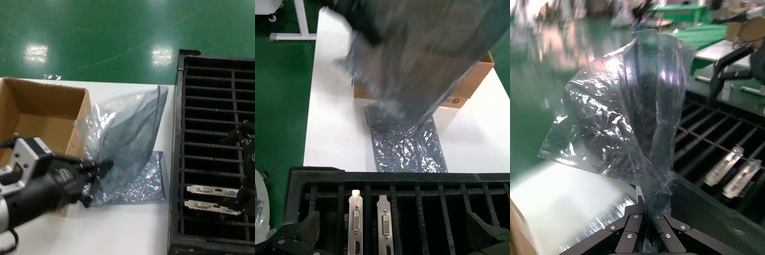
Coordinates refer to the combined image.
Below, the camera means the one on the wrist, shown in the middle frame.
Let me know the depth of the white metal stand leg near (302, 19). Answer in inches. about 59.7in
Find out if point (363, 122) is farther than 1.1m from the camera no
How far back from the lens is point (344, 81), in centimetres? about 59.1cm
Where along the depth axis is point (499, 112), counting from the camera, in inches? about 24.2in
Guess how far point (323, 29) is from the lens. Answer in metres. about 0.698m
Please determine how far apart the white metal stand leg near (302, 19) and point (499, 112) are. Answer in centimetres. about 149.7cm
